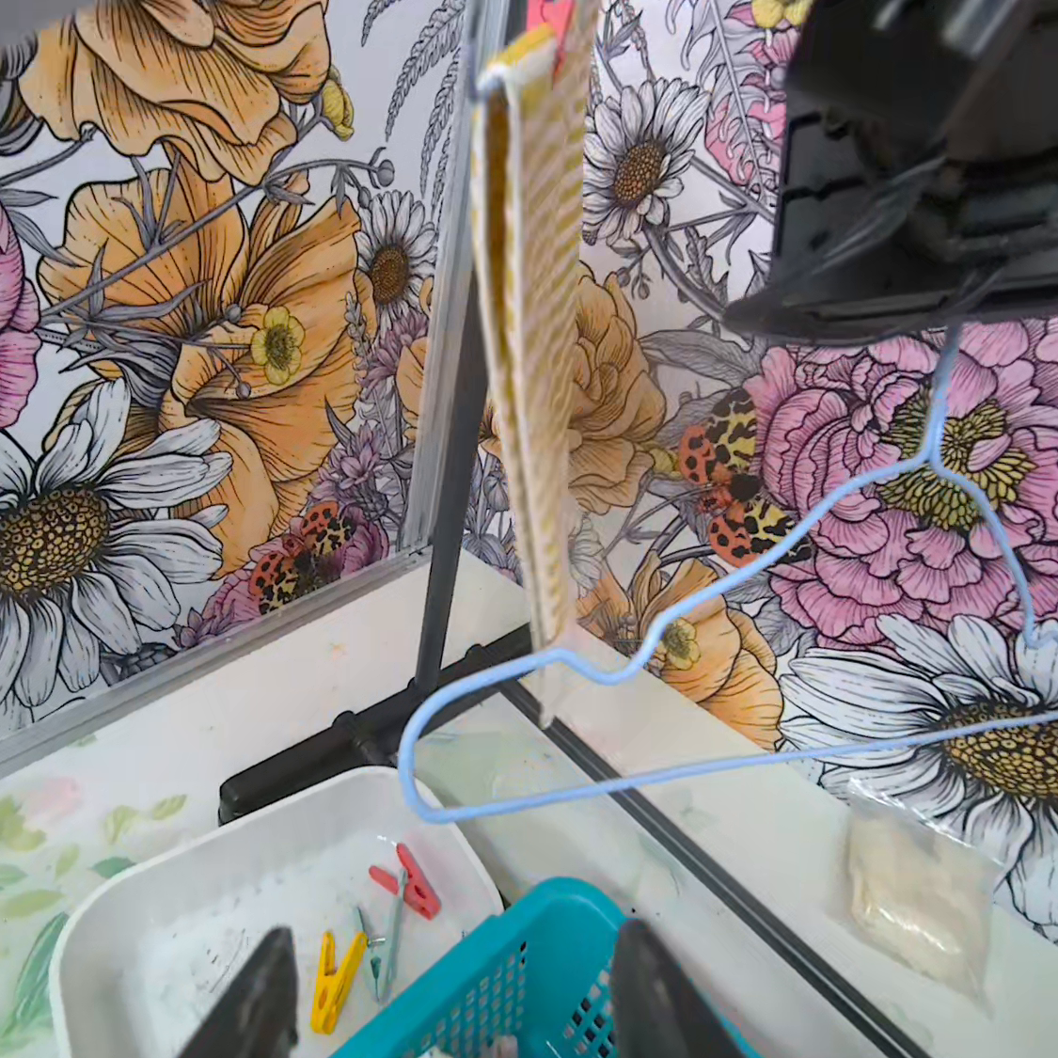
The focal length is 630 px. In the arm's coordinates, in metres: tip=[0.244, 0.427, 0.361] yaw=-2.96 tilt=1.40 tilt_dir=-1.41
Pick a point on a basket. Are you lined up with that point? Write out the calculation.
Basket: pixel (523, 977)
Spot straight below the gripper: below the picture
Offset right in the picture ≈ 0.077 m
Offset up in the picture ≈ 0.127 m
Picture right, in the arm's axes = (cos(yaw), sin(yaw)) = (cos(-2.96), sin(-2.96)) = (-0.984, -0.181)
Picture up, in the arm's axes = (-sin(yaw), cos(yaw)) = (0.181, -0.984)
Move = offset right × picture right + offset up × picture up = 0.077 × (-0.984, -0.181) + 0.127 × (0.181, -0.984) = (-0.053, -0.139) m
New position = tip + move = (0.244, 0.427) + (-0.053, -0.139) = (0.191, 0.288) m
Length of the move = √((-0.053)² + (-0.139)²) = 0.149 m
Lined up (within 0.02 m)? 0.149 ≥ 0.02, so no
